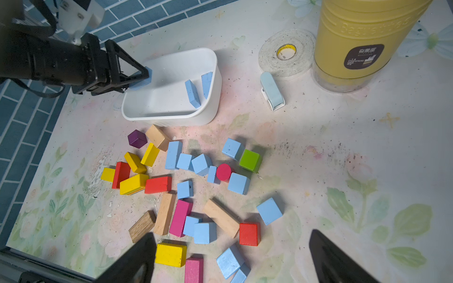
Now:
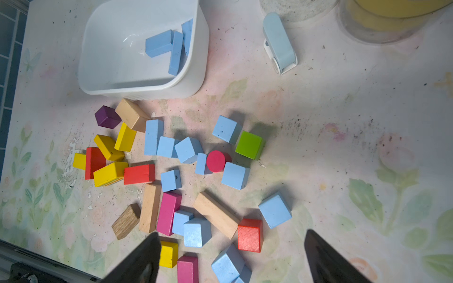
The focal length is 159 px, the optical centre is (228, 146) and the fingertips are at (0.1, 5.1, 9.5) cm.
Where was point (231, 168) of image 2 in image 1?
[236, 177]
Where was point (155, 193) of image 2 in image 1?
[171, 201]
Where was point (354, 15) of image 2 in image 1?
[321, 75]
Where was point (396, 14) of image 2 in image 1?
[345, 76]
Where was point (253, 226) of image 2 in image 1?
[252, 223]
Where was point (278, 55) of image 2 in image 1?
[271, 98]
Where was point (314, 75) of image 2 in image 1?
[297, 112]
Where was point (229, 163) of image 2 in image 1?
[234, 173]
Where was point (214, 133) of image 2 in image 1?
[223, 151]
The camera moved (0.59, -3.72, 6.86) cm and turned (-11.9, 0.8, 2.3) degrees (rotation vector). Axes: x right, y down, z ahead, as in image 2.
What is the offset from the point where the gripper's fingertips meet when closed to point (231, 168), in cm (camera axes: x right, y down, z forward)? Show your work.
In image 1: (236, 177)
Lens distortion: small
Without the rotation = (236, 177) rotated by (11.9, -0.8, -2.3) degrees = (234, 143)
Parallax in y = 143 − 168 = -25 px
Pixels from centre = 143 − 146 = -3 px
Depth = (focal length × move down − pixels from centre × move ahead) / parallax = (159 × (-3.72) − (-3) × 6.86) / (-25) = (-591.48 − (-20.58)) / (-25) = -570.9 / (-25) = 22.8 cm
Right of the camera ≈ 0.5 cm
Down from the camera ≈ 2.9 cm
Offset = (right, down, depth) − fingertips = (0.5, 2.9, 22.8) − (0.1, 5.1, 9.5) = (0.4, -2.2, 13.3) cm
Between the fingers? no
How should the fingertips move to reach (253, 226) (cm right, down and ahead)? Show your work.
In image 1: (252, 223)
Lens distortion: small
Without the rotation = (252, 223) rotated by (11.9, -0.8, -2.3) degrees = (250, 184)
Parallax in y = 184 − 226 = -42 px
Pixels from centre = 184 − 146 = 38 px
Depth = (focal length × move down − pixels from centre × move ahead) / parallax = (159 × (-3.72) − 38 × 6.86) / (-42) = (-591.48 − 260.68) / (-42) = -852.16 / (-42) = 20.3 cm
Right of the camera ≈ 3.1 cm
Down from the camera ≈ 9.5 cm
Offset = (right, down, depth) − fingertips = (3.1, 9.5, 20.3) − (0.1, 5.1, 9.5) = (3.0, 4.4, 10.8) cm
Between the fingers? no
